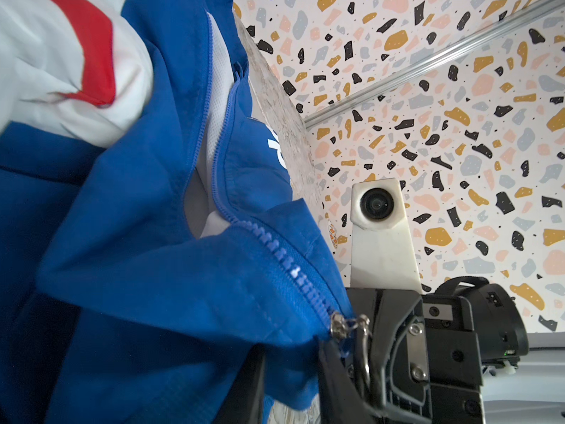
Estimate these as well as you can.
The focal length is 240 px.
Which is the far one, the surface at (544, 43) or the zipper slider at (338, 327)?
The surface at (544, 43).
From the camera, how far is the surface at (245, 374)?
About 2.9 inches.
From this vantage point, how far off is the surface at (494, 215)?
About 25.3 inches.
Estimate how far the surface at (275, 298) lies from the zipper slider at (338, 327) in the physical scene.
About 1.2 inches.
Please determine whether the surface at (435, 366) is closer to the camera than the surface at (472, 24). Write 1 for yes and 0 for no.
1
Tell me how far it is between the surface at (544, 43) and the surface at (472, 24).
About 7.7 inches.
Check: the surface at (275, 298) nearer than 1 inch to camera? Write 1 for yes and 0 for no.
0
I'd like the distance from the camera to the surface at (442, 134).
About 28.6 inches.
